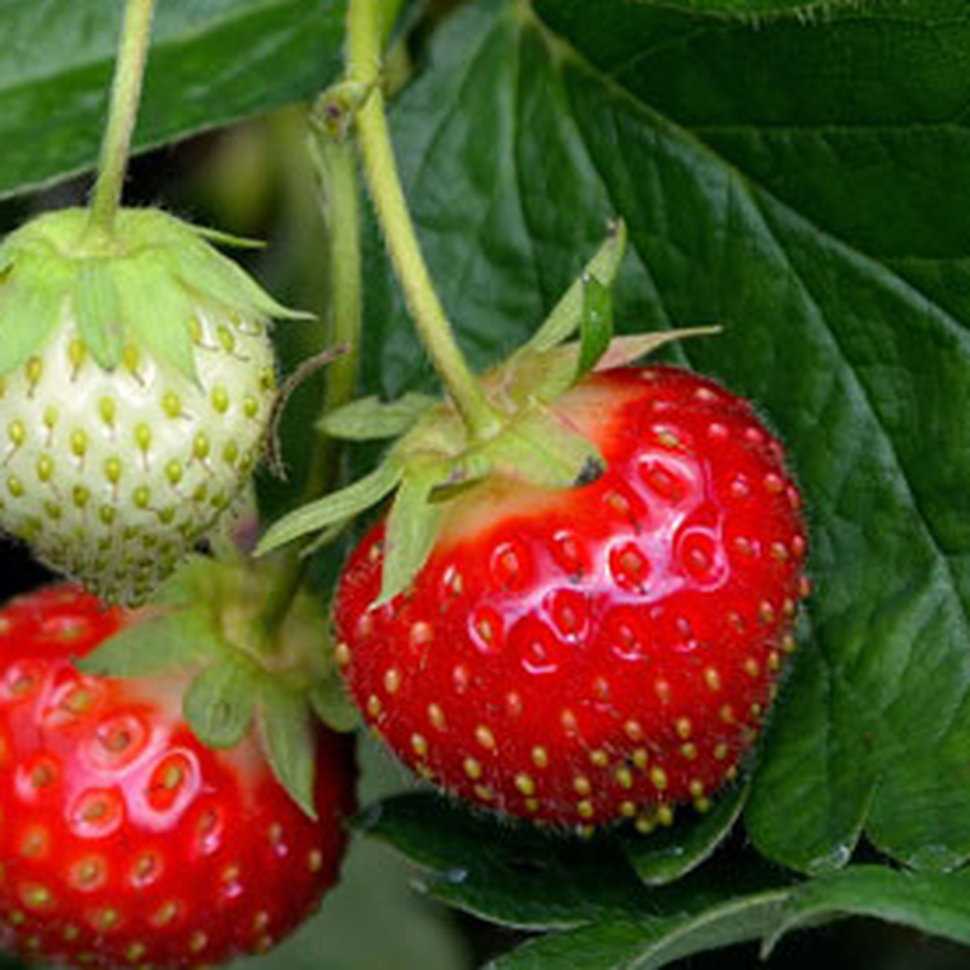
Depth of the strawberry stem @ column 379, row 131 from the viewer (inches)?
8.5 inches
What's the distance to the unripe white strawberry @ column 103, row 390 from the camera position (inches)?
8.3 inches
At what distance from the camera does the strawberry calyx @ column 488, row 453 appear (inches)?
8.4 inches
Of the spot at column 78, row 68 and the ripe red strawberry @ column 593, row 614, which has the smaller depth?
the ripe red strawberry @ column 593, row 614
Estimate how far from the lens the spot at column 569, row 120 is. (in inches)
9.3 inches
